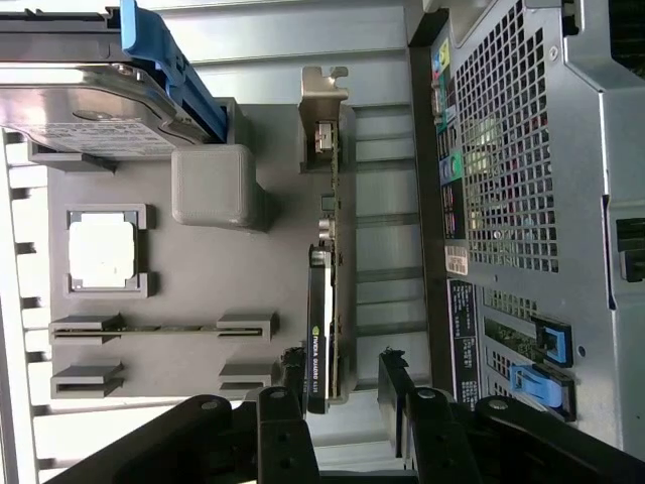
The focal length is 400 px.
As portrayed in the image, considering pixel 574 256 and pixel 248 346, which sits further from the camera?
pixel 248 346

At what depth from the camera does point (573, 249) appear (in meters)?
0.138

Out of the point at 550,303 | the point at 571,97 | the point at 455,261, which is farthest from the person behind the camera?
the point at 455,261

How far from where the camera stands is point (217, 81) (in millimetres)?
286

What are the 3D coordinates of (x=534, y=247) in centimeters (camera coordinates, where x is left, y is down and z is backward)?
(-8.8, 0.0, -16.4)

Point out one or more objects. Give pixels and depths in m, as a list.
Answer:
- gpu (318, 334): 0.209 m
- gray tray (191, 262): 0.281 m

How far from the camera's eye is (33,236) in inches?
11.29

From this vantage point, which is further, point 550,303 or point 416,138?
point 416,138

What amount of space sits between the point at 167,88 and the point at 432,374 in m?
0.239

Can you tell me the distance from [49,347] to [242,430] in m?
0.266

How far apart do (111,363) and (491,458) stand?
268 mm

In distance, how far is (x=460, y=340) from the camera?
27.4 cm

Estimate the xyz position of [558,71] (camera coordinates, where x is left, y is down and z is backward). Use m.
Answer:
(-0.083, -0.062, -0.138)

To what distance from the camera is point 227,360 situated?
0.282m

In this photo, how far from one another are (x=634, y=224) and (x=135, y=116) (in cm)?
19.3

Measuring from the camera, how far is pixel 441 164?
26.5 cm

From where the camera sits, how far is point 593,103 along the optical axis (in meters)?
0.123

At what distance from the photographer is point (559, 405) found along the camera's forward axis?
14.9cm
